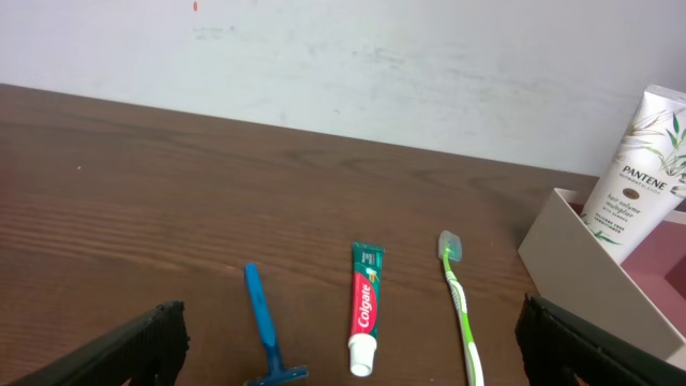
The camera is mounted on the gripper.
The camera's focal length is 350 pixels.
hand move to the toothbrush handle at (467, 338): Right: 4.0 inches, down: 6.3 inches and forward: 5.3 inches
claw tip to the red-and-teal toothpaste tube distance: 10.2 inches
